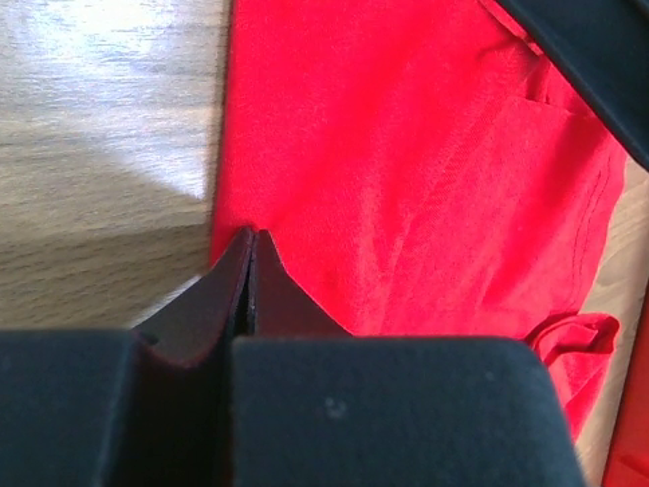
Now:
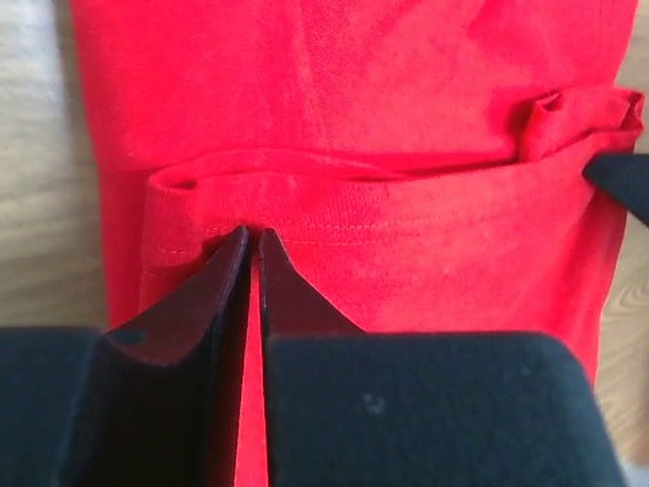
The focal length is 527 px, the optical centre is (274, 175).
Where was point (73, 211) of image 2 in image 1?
hidden
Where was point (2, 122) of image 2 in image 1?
hidden
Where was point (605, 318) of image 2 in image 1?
hidden
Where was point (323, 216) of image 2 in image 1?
hidden
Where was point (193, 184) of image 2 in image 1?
hidden
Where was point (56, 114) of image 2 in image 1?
hidden
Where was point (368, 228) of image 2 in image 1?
hidden
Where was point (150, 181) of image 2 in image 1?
hidden
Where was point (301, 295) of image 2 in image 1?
on the gripper
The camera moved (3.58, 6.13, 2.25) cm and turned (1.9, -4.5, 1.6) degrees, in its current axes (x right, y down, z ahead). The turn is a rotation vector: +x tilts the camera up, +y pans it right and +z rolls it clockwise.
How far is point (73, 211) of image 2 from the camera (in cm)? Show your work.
Same point in image 1: hidden, so can't triangulate
Estimated depth: about 13.0 cm
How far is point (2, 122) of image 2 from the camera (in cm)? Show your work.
Same point in image 1: hidden, so can't triangulate
Estimated depth: about 11.8 cm
